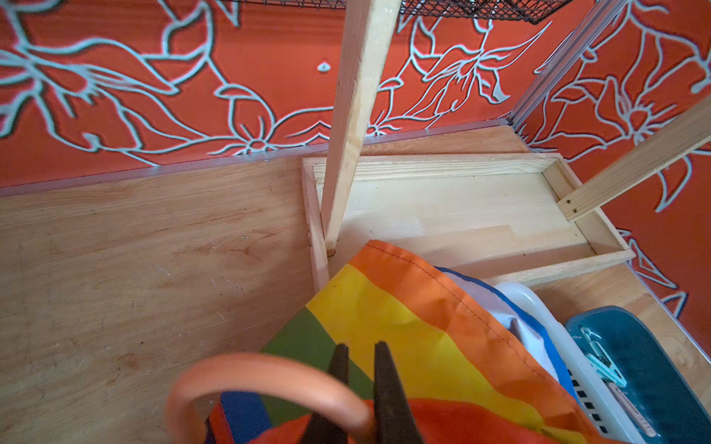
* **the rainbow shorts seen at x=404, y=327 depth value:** 0.246 metres
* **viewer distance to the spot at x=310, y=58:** 0.367 metres
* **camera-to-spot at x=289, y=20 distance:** 0.319 metres
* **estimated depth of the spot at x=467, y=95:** 0.565 metres
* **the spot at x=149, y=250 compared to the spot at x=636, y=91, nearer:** the spot at x=149, y=250
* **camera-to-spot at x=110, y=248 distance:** 0.317 metres
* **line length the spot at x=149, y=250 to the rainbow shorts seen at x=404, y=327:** 0.336 metres
